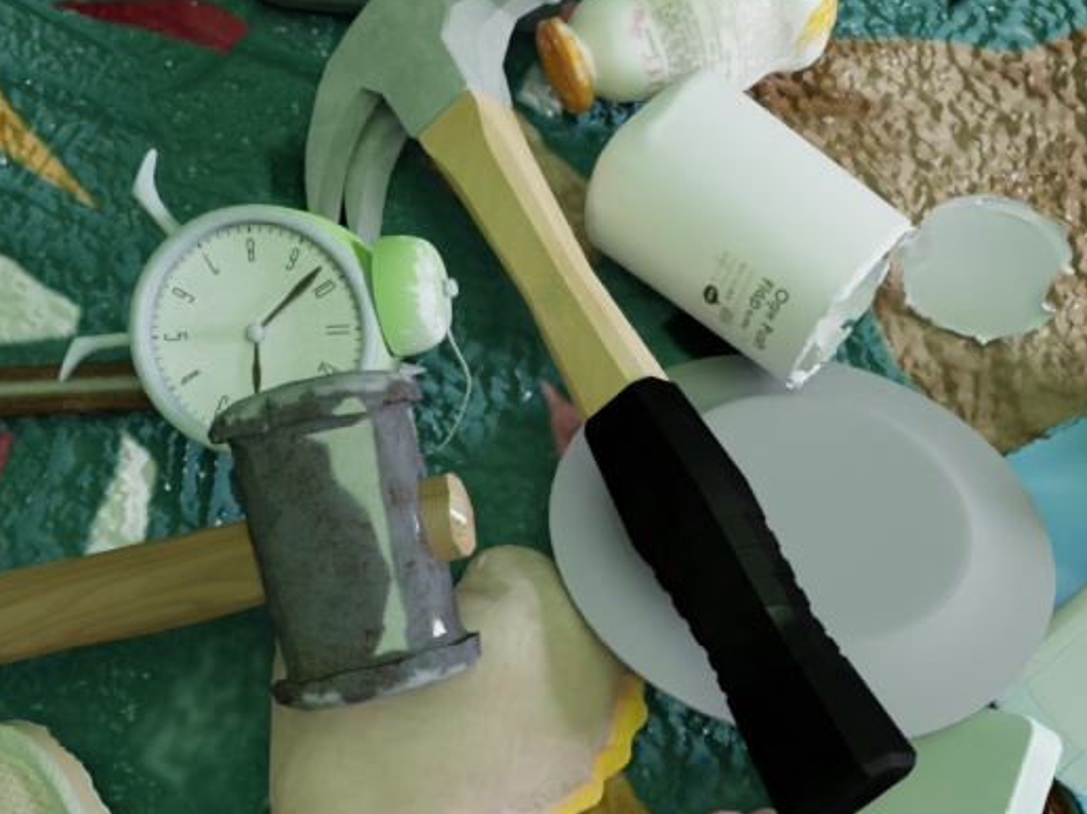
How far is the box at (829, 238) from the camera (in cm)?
70.1
